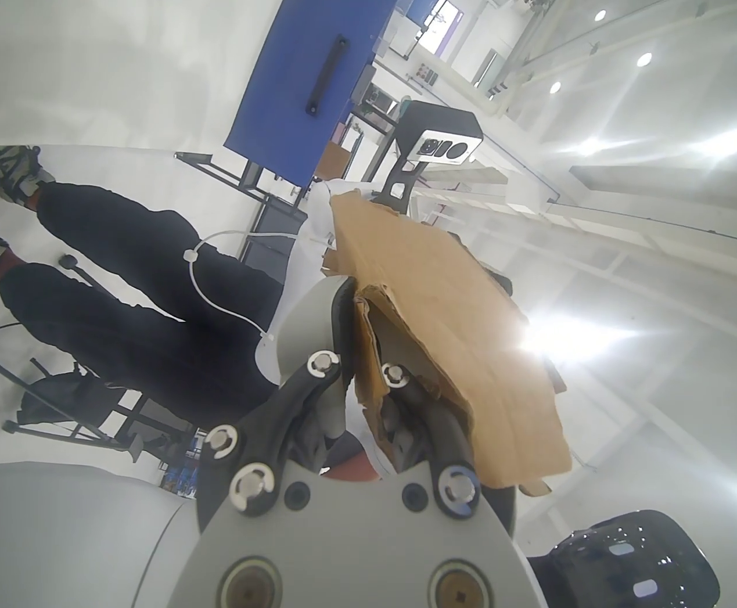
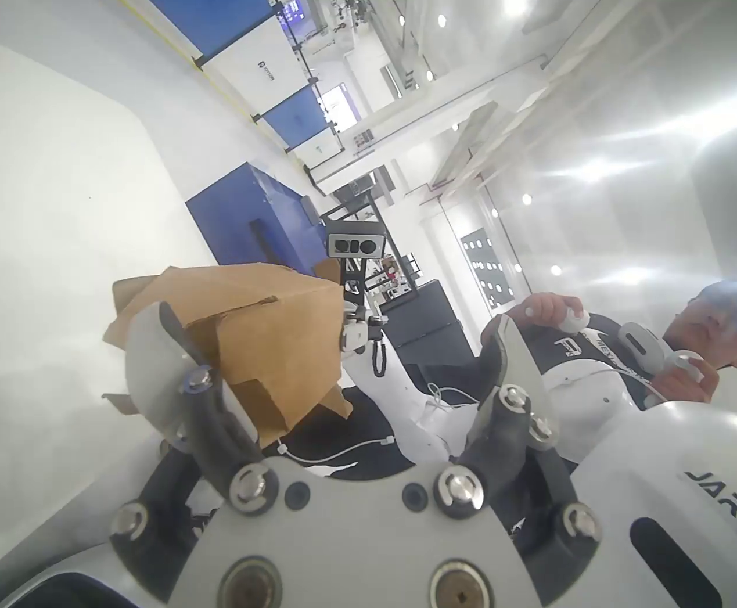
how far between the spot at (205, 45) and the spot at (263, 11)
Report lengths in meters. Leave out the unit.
0.70
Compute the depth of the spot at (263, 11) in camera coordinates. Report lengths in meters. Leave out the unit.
2.63
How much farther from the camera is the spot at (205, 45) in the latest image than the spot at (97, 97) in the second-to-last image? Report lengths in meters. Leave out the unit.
2.50
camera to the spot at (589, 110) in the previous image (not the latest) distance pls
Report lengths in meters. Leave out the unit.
4.37
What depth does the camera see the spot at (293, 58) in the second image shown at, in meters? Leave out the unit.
3.36
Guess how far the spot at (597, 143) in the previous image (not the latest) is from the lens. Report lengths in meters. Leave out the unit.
4.36
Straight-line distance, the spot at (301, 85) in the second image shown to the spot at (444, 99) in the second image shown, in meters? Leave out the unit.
2.81
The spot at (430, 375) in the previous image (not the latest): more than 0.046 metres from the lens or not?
Yes.
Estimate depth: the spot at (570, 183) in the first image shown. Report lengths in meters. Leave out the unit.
5.10
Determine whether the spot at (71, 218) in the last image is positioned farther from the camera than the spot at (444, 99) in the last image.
No.
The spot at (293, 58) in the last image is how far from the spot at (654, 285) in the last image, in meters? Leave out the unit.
6.44
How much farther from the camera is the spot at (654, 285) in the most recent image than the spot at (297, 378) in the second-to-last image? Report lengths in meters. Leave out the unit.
4.36
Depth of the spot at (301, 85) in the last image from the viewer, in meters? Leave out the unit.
3.81
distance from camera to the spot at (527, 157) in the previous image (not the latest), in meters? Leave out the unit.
5.30
